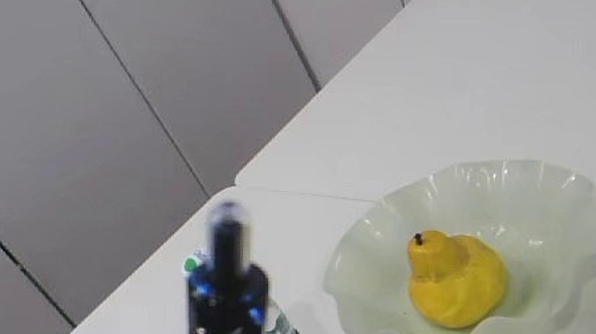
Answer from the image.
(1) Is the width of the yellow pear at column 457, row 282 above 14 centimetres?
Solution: no
